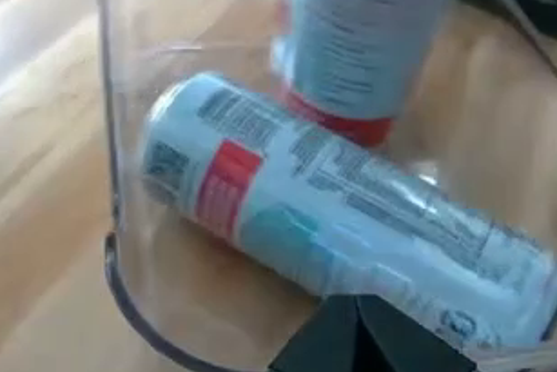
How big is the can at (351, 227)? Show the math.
Actual size ≈ 15.1 cm
Opposite edges: (149, 122), (548, 331)
Size in pixels = √((548 − 149)² + (331 − 122)²) = 450 px
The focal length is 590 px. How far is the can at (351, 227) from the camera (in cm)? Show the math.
Distance from the camera = focal length × actual size ÷ size in pixels = 590 × 15.1 ÷ 450 = 19.8 cm
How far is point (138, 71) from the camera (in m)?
0.295
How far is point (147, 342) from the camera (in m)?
0.212
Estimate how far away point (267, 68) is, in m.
0.313
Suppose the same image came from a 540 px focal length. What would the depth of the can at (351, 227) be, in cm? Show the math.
Distance from the camera = focal length × actual size ÷ size in pixels = 540 × 15.1 ÷ 450 = 18.1 cm
